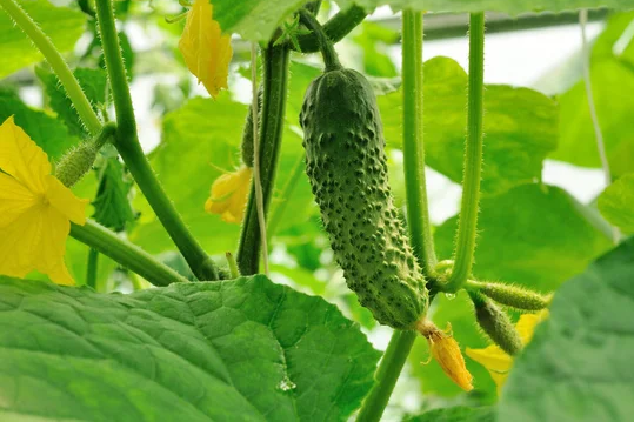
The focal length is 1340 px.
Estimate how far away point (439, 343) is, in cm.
50.8
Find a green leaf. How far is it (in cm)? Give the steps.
Pixel: (502, 127)
Edge pixels: (378, 99), (554, 148)
Apparent size = sqrt((554 - 378)**2 + (148 - 99)**2) = 183 px
Real size ~ 9.3 cm
Distance = focal length * real size / apparent size = 1340 * 9.3 / 183 = 68.1 cm
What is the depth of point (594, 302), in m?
0.377
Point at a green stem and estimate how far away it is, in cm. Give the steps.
Pixel: (471, 159)
Edge pixels: (461, 286), (480, 13)
Apparent size = sqrt((480 - 461)**2 + (286 - 13)**2) = 274 px
Real size ~ 10.5 cm
Distance = focal length * real size / apparent size = 1340 * 10.5 / 274 = 51.4 cm
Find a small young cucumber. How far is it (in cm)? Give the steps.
Pixel: (361, 198)
Edge pixels: (324, 73), (399, 327)
Apparent size = sqrt((399 - 324)**2 + (327 - 73)**2) = 265 px
Real size ~ 9.9 cm
Distance = focal length * real size / apparent size = 1340 * 9.9 / 265 = 50.1 cm
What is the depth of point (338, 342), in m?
0.482
